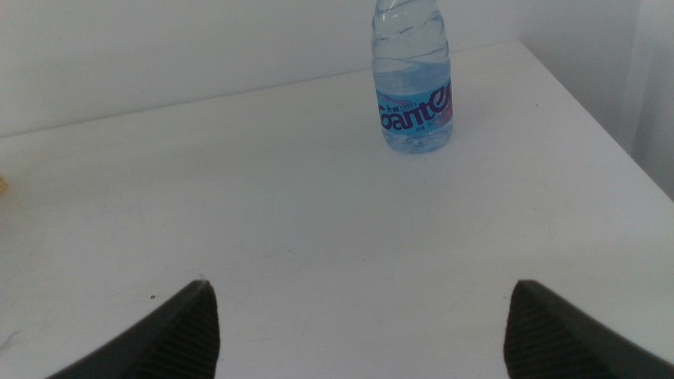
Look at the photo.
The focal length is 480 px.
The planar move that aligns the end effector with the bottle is 50 mm to the right and 45 mm up.
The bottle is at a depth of 373 mm.
